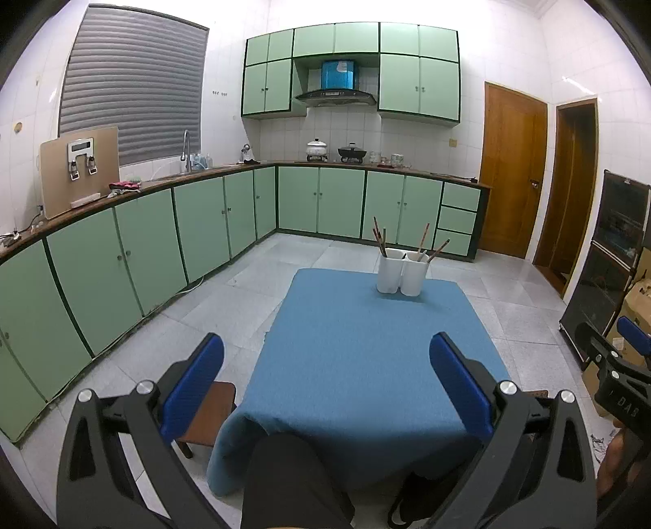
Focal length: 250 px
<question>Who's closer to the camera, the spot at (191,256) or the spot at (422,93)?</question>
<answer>spot at (191,256)</answer>
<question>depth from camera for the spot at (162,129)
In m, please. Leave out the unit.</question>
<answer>1.49</answer>
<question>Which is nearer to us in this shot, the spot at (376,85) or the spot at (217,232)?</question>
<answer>spot at (217,232)</answer>
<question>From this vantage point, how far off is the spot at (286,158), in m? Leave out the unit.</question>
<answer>2.89</answer>
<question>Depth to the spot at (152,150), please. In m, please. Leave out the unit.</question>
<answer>1.48</answer>
